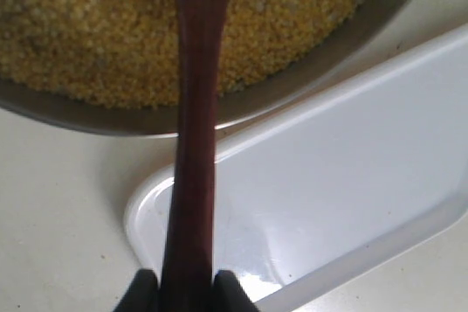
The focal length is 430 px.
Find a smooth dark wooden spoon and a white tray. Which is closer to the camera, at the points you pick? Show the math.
Smooth dark wooden spoon: at (185, 287), depth ≈ 10.8 cm
White tray: at (337, 183), depth ≈ 28.1 cm
Compare the depths: 10.8 < 28.1
Closer: smooth dark wooden spoon
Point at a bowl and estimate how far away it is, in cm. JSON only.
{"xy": [237, 107], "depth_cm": 12.1}
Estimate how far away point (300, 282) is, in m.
0.341
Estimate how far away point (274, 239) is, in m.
0.291
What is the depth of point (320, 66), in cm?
12.2
